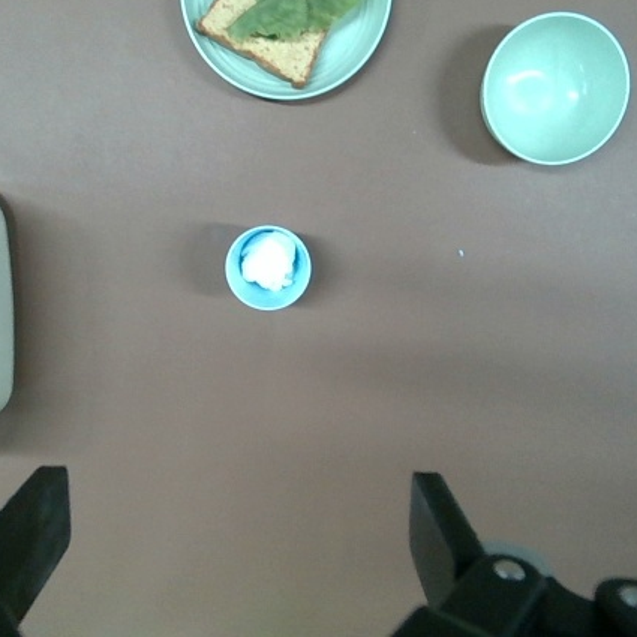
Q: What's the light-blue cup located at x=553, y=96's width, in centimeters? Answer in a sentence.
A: Edge to edge, the light-blue cup located at x=553, y=96 spans 13.4 centimeters.
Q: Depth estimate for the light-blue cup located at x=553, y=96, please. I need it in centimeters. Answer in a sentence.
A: Seen from the camera, the light-blue cup located at x=553, y=96 lies at a depth of 56.9 centimeters.
